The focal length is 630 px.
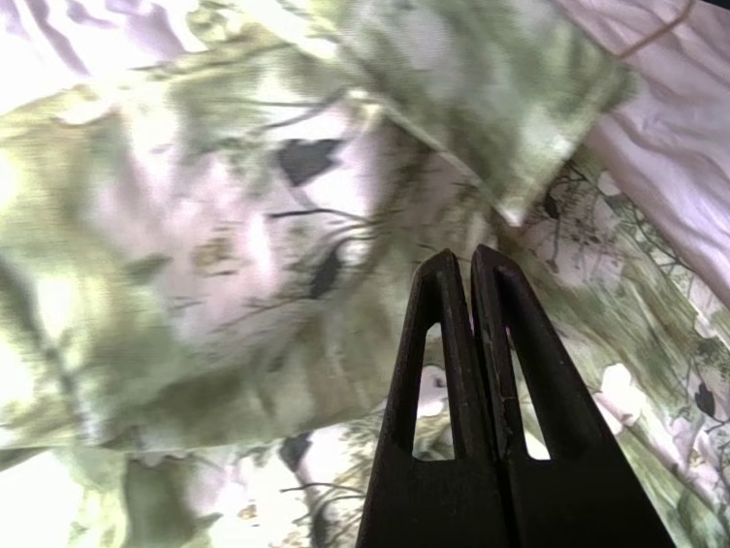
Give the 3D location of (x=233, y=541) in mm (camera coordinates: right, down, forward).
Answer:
(-69, 141, 331)

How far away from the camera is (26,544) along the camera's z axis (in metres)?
0.32

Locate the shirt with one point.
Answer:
(129, 281)

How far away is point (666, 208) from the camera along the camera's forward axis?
0.47m

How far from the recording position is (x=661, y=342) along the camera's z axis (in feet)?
1.38

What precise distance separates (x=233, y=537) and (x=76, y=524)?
77mm

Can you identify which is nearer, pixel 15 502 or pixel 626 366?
pixel 15 502

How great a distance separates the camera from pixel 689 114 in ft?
1.66

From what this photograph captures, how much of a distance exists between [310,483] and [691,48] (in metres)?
0.48

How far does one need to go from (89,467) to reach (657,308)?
0.37 metres

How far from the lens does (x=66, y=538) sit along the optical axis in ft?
1.04

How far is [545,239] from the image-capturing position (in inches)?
17.10

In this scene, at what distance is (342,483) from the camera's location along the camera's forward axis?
0.35 metres

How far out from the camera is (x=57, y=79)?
0.41m

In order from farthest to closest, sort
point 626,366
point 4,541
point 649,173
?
point 649,173 → point 626,366 → point 4,541

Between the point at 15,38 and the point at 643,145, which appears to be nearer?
the point at 15,38

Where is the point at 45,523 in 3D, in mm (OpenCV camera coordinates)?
(-159, 125, 320)

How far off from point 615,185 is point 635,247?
0.05 metres
